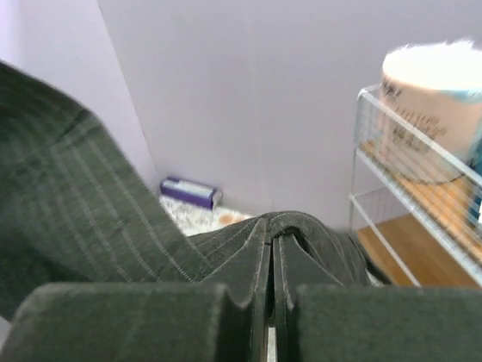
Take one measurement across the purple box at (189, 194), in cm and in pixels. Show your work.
Real span ≈ 6.0 cm
Endpoints: (187, 202), (193, 182)
Apparent span = √((193 - 187)² + (202 - 182)²) = 21 px
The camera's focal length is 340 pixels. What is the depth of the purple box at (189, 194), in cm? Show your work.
Depth = focal length · real span / apparent span = 340 · 6.0 / 21 = 97.1 cm
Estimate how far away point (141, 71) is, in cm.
84.6
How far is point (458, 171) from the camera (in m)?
0.34
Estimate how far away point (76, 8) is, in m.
0.73
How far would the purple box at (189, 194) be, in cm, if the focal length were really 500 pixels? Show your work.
Depth = focal length · real span / apparent span = 500 · 6.0 / 21 = 142.9 cm
